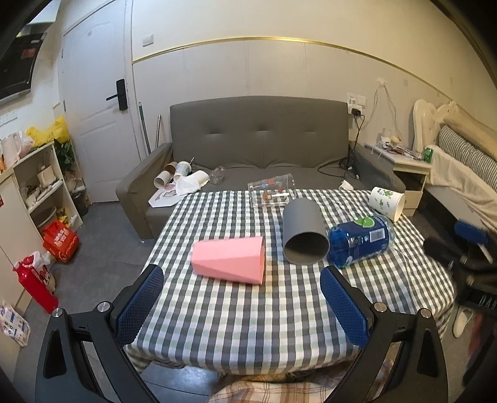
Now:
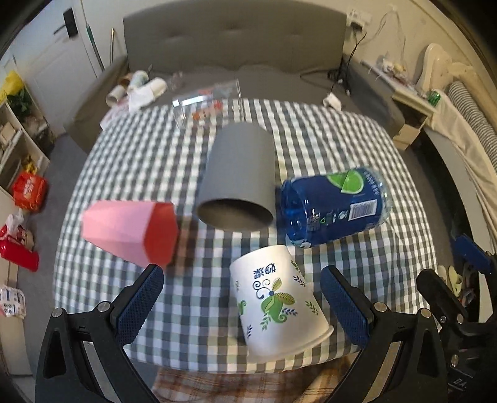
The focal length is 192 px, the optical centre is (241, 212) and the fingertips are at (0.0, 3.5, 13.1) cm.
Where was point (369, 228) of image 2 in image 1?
[384, 251]
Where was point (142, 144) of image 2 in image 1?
[221, 215]
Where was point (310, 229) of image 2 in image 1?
[351, 246]
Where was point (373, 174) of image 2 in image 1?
[379, 217]
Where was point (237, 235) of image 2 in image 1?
[304, 267]
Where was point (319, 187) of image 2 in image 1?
[350, 226]
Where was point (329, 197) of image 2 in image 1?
[357, 230]
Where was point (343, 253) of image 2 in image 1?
[372, 271]
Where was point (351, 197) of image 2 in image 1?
[369, 228]
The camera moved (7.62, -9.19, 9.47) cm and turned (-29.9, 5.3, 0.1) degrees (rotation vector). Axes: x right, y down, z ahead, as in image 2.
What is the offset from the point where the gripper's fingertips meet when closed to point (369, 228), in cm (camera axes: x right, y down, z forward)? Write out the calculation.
In image 1: (384, 251)
Lens distortion: too large to triangulate
Depth by eye ≈ 16.6 cm
Right of the camera ≈ 13.3 cm
Down from the camera ≈ 1.7 cm
From the fingertips = (right, down, depth) - fingertips = (13.3, 1.7, 16.6) - (0.0, 3.5, 13.1) = (13.3, -1.8, 3.5) cm
Would closing now pinch that exact spot? no
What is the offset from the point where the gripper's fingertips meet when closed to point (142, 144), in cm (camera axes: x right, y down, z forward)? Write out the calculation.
In image 1: (221, 215)
Lens distortion: too large to triangulate
Depth by eye ≈ 25.7 cm
Right of the camera ≈ -15.4 cm
Down from the camera ≈ -10.5 cm
From the fingertips = (right, down, depth) - fingertips = (-15.4, -10.5, 25.7) - (0.0, 3.5, 13.1) = (-15.4, -14.0, 12.6) cm
Would closing now pinch that exact spot? no
